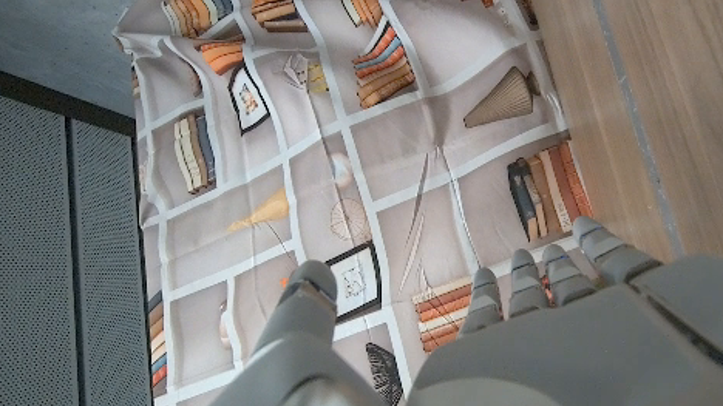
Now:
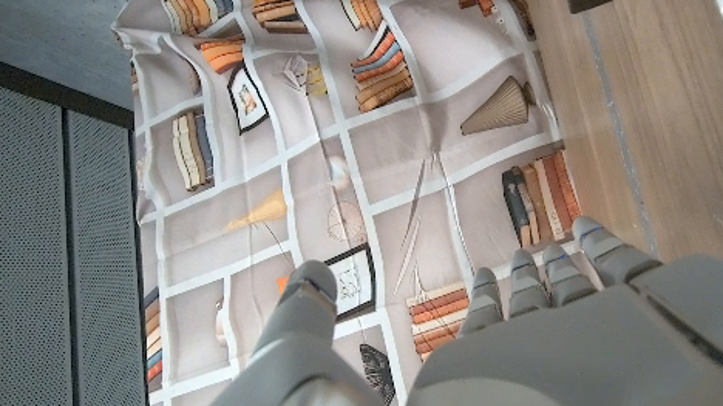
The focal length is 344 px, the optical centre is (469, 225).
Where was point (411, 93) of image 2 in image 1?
[413, 87]
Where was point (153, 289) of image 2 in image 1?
[157, 293]
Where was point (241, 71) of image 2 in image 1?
[242, 71]
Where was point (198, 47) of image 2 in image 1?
[198, 48]
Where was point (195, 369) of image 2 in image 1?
[200, 373]
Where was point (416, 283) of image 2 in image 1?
[422, 280]
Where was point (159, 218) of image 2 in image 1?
[162, 221]
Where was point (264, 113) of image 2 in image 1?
[265, 112]
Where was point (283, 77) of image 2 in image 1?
[284, 76]
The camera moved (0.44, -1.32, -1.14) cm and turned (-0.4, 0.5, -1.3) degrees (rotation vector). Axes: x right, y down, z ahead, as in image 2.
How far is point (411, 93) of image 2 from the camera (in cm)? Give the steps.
Match in image 1: (413, 87)
Lens distortion: small, but non-square pixels can throw off triangulation
Estimated depth ≈ 62.5 cm
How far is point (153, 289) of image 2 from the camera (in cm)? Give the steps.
Match in image 1: (157, 293)
Lens distortion: small
Corrected for the turn = (157, 293) rotated by (0.4, -0.5, 1.3) degrees = (150, 284)
Shift in y = 284 - 289 = -5 px, too small to triangulate
Estimated depth ≈ 68.1 cm
